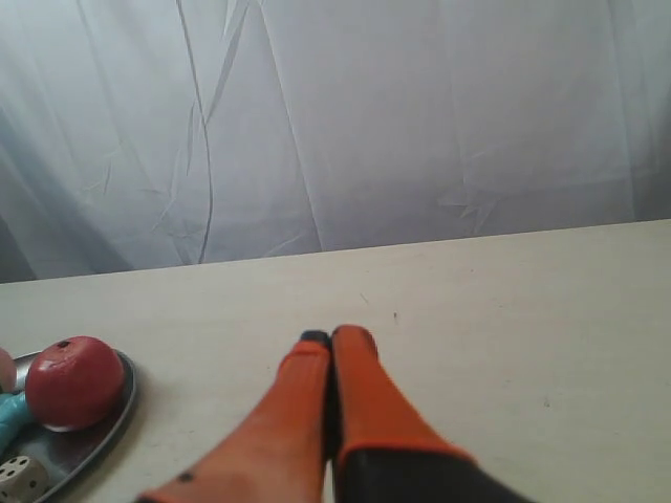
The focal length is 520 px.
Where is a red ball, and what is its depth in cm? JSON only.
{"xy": [76, 376], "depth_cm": 45.1}
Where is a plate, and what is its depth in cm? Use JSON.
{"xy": [64, 453], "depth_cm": 44.4}
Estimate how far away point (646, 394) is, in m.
0.38
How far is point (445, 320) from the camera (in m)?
0.52
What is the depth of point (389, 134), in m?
0.77
